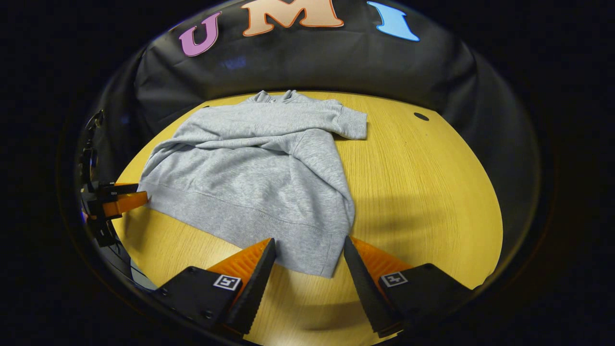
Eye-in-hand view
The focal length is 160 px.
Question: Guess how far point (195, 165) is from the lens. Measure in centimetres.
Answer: 24.1 cm

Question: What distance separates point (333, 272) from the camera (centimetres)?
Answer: 12.9 cm

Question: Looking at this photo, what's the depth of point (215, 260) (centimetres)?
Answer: 13.5 cm

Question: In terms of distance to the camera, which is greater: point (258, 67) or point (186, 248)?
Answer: point (258, 67)

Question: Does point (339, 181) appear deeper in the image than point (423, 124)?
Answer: no

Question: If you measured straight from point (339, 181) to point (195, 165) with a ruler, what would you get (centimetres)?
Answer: 26.3 cm

